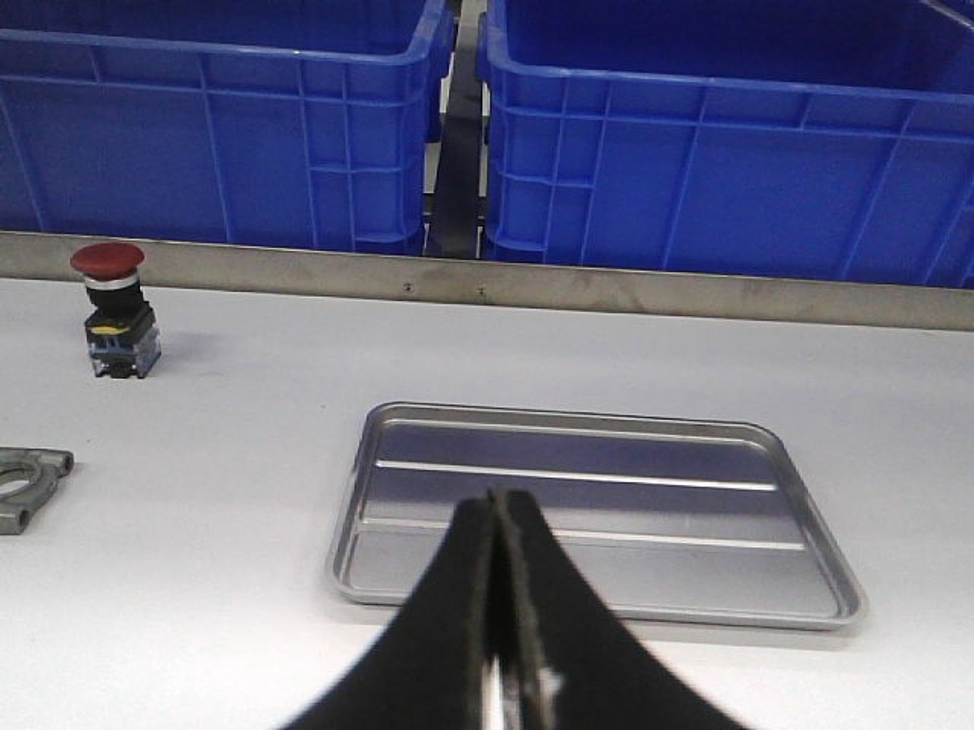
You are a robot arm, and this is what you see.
Query: In the direction the gripper is pointing, how far off is the red button at pixel (x=107, y=262)?
(1) 0.324 metres
(2) 0.571 metres
Result: 1
Query: Forward distance along the tool axis, fingertips to the tray at pixel (x=688, y=520)?
(1) 0.226 metres
(2) 0.126 metres
(3) 0.405 metres
(4) 0.725 metres
Result: 1
Query: What's the sideways correction so the jaws line up with the red button at pixel (x=107, y=262)?
(1) right by 0.221 metres
(2) left by 0.221 metres
Result: 2
Query: Which way is the tray at pixel (x=688, y=520) from the gripper, left or right?
(1) right
(2) left
Result: 1
